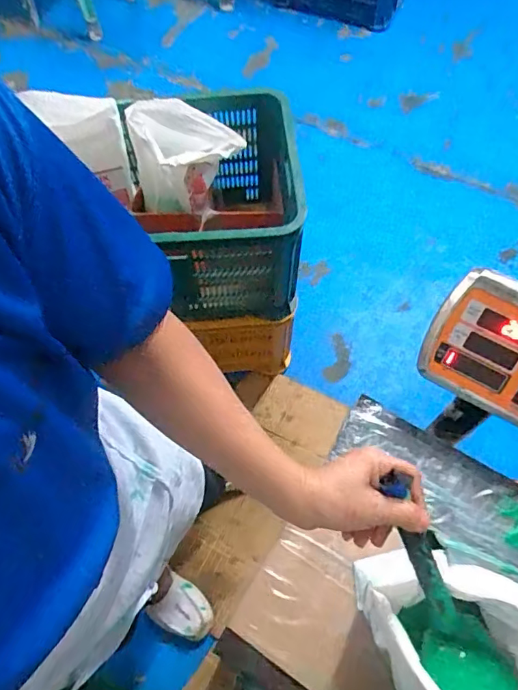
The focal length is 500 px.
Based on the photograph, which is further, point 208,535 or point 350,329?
point 350,329

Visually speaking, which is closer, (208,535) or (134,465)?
(134,465)

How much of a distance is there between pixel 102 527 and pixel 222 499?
872 millimetres

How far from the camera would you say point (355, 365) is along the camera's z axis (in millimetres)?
1375

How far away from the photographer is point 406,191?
5.339 feet

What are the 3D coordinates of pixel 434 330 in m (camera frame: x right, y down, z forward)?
(0.239, -0.020, 0.683)

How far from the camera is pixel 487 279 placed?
65.2cm

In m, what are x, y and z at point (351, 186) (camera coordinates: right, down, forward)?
(0.299, -0.514, 1.617)

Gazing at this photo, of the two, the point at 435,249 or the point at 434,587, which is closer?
the point at 434,587

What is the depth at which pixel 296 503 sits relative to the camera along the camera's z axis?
410 mm

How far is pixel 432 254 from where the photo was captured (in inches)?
61.36

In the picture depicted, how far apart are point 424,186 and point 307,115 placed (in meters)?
0.519

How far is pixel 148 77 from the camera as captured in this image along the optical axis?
181.1cm

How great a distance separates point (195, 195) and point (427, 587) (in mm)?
819

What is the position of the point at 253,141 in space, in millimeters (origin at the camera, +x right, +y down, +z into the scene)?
(-12, -429, 1053)

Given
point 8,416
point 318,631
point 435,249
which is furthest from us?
point 435,249

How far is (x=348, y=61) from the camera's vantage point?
1943 mm

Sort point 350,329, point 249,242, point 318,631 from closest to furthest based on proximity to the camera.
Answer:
point 318,631
point 249,242
point 350,329

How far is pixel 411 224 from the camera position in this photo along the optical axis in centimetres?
159.5

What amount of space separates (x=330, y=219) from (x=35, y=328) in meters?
1.439

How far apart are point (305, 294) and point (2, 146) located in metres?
1.282

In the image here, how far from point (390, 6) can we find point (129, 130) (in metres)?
1.568

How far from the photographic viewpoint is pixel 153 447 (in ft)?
1.874
